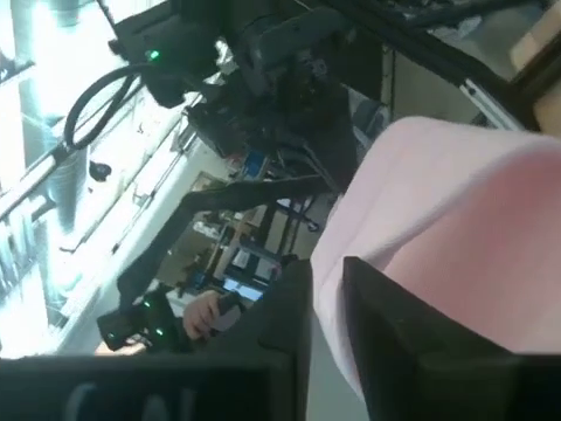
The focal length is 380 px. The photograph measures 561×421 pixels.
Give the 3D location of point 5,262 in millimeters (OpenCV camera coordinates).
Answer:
(-2145, 406, 3031)

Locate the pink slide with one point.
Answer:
[487, 234]

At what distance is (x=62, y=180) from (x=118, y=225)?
32.00 inches

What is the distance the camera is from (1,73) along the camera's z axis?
7.887 ft

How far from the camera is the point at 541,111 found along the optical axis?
1.750ft

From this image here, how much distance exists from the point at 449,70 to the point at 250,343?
23.70 inches

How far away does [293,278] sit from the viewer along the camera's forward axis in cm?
9.1

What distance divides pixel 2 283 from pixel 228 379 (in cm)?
380.1

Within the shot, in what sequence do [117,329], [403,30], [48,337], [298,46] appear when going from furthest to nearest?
[48,337], [117,329], [403,30], [298,46]

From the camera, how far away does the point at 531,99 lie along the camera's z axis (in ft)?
1.837

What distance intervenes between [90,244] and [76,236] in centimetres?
15.6

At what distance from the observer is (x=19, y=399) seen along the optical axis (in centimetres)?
3.9

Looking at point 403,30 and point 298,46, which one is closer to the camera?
point 298,46

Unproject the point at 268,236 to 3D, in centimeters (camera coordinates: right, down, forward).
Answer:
(-11.5, 25.8, 374.1)

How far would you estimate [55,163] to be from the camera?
8.185 ft

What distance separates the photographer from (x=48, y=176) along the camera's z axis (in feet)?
8.163

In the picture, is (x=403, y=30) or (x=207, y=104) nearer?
(x=207, y=104)

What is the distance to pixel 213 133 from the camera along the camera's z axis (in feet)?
0.950
